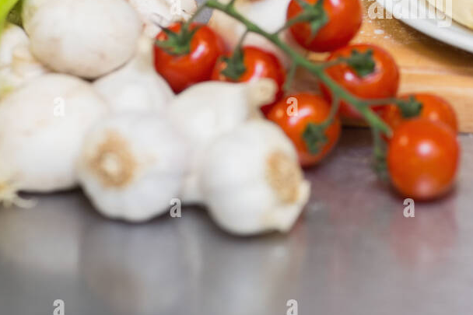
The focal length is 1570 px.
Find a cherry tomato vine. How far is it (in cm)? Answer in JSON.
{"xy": [338, 77], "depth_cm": 68.1}
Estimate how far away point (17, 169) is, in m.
0.642
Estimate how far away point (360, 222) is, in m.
0.654
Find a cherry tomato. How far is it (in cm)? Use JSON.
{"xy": [422, 159], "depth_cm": 64.3}
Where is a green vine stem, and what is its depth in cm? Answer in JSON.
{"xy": [308, 65], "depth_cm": 63.9}
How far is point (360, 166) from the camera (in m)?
0.695
